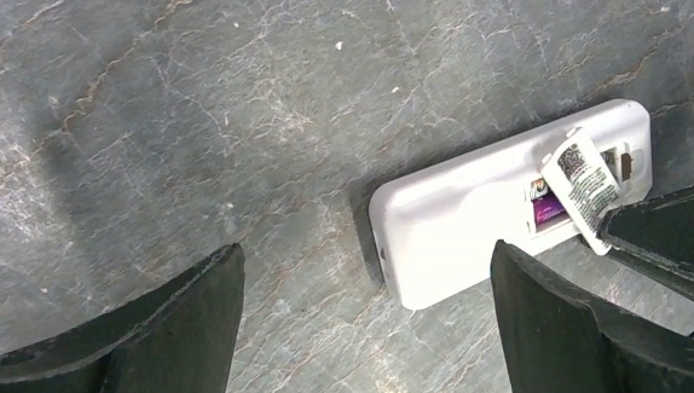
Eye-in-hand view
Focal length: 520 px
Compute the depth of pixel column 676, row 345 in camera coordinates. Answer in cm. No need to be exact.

8 cm

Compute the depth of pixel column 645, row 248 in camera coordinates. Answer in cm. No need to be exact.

19 cm

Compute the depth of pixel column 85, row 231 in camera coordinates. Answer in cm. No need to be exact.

16 cm

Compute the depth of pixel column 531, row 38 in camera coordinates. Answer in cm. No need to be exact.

20 cm

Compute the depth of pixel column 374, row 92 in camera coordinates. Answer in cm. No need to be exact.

18 cm

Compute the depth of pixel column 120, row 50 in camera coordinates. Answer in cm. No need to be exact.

15 cm

